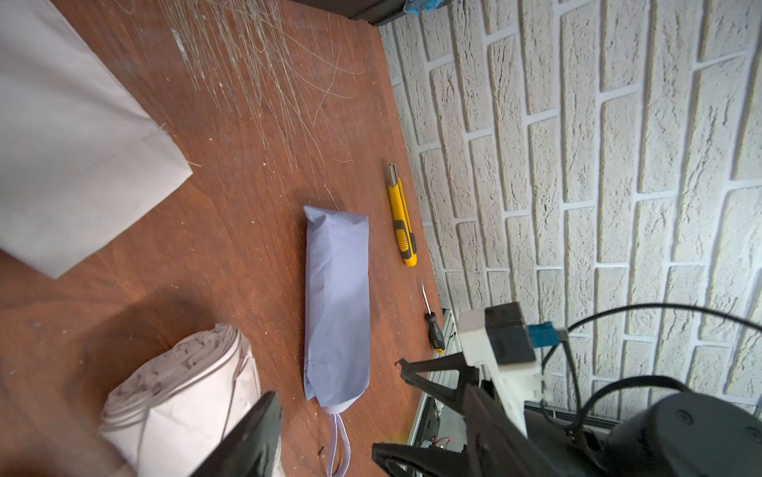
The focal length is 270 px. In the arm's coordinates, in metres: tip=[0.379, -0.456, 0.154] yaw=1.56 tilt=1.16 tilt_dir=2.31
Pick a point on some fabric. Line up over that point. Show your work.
Fabric: pixel (170, 413)
Going straight down, the gripper lands at: (231, 369)
Gap right in the image: about -0.024 m
Gap up in the image: about -0.013 m
Image right, in the arm's axes = (cos(yaw), sin(yaw)) = (cos(1.56), sin(1.56)) = (0.011, 1.000)
Image up, in the arm's axes = (-sin(yaw), cos(yaw)) = (-1.000, 0.011)
Move = gap right * image right + gap up * image up = -0.024 * (0.011, 1.000) + (-0.013) * (-1.000, 0.011) = (0.013, -0.024) m
Target = tip + move = (0.379, -0.456) + (0.013, -0.024) = (0.392, -0.480) m
Distance to move = sqrt(0.013^2 + (-0.024)^2) = 0.027 m
Lined up before moving (within 0.02 m)? 0.027 >= 0.02, so no
